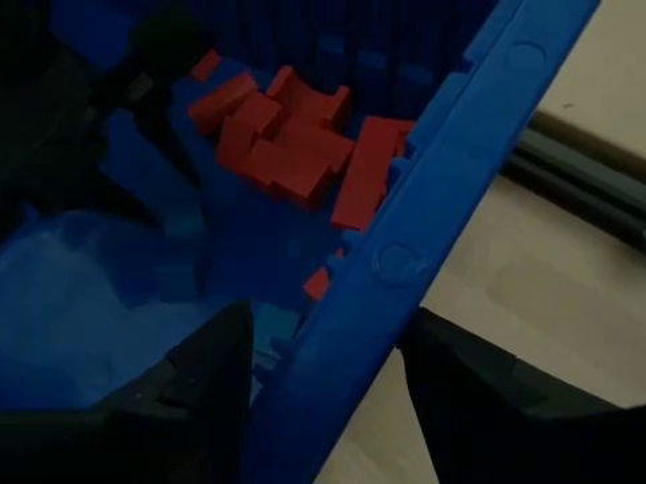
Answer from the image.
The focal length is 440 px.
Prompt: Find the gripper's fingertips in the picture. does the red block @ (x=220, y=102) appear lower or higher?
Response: In the picture, the red block @ (x=220, y=102) appears higher than the gripper's fingertips.

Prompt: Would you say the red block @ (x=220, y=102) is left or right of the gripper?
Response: Measured against the claw, the red block @ (x=220, y=102) lies left.

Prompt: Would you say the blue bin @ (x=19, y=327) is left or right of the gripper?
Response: Measured against the claw, the blue bin @ (x=19, y=327) lies left.

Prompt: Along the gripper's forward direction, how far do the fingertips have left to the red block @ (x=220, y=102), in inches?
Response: For the fingertips to be even with the red block @ (x=220, y=102), the arm must advance 10.7 inches.

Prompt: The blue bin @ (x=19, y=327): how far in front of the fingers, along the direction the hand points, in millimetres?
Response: Along the gripper's pointing direction, the blue bin @ (x=19, y=327) lies ahead of the fingertips by 192 millimetres.

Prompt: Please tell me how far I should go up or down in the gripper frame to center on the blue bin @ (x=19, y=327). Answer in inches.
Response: For the arm to point straight at the blue bin @ (x=19, y=327), its up/down shift in the gripper frame is 4.8 inches down.

